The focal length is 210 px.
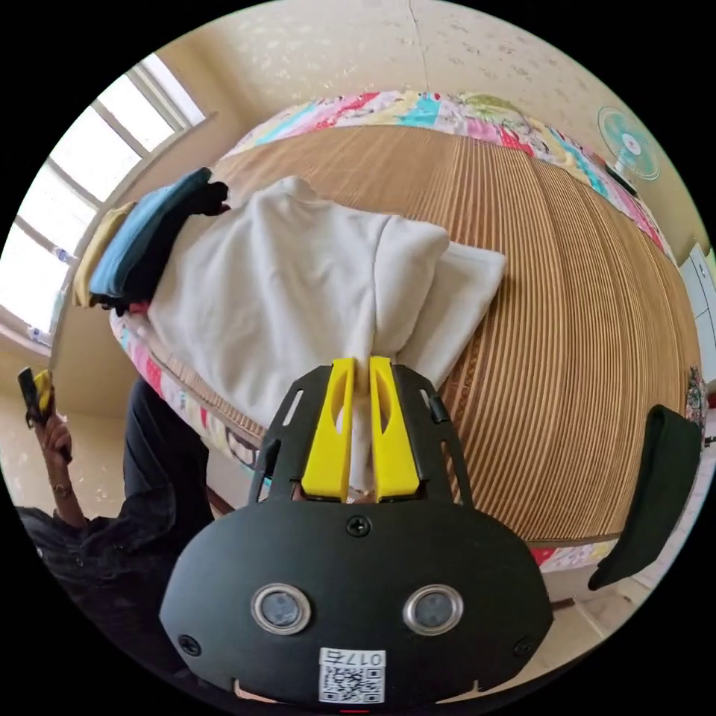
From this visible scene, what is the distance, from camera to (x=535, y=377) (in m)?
0.19

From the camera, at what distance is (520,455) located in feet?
0.56

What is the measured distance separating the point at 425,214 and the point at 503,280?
0.16 meters

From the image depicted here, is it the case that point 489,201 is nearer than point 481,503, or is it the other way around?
point 481,503

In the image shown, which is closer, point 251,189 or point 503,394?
point 503,394

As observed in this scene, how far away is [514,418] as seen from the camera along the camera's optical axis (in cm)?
18.5

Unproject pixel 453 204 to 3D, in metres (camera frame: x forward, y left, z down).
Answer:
(0.268, -0.160, -0.268)

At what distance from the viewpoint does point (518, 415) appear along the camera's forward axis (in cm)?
18.3

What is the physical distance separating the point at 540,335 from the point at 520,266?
0.11 m

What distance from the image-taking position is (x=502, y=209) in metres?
0.25

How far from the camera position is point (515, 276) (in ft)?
0.73

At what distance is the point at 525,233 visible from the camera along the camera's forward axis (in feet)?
0.76

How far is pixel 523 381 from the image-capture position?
19.1cm

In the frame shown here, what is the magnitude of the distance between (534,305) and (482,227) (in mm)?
147

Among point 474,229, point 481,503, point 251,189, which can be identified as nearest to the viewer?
point 481,503

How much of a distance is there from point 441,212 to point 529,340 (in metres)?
0.24

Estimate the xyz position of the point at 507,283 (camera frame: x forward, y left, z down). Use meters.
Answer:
(0.221, -0.196, -0.106)

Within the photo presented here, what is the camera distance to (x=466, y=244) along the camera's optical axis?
24.7 cm

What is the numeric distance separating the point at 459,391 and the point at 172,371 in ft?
1.51

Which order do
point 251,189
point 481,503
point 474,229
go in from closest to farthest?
point 481,503 < point 474,229 < point 251,189

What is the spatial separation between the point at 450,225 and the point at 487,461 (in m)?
0.32

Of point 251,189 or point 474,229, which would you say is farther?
point 251,189

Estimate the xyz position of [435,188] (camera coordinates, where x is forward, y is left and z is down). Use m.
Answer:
(0.285, -0.141, -0.321)
